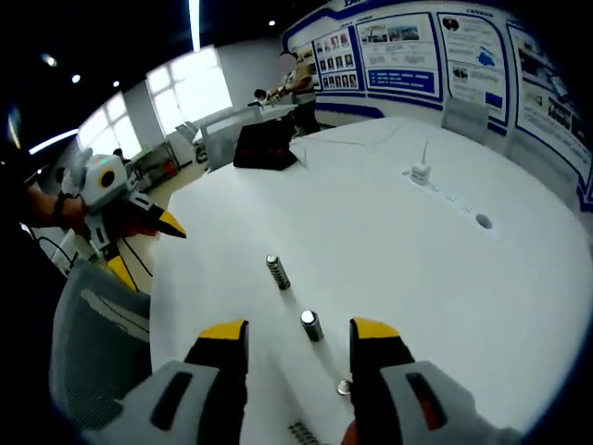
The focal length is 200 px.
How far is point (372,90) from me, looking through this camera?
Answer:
200.1 centimeters.
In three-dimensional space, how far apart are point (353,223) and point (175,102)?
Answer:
roughly 453.7 centimeters
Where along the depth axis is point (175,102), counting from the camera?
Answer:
It's 281.6 centimeters away.
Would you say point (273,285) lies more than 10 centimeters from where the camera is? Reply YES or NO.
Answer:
YES
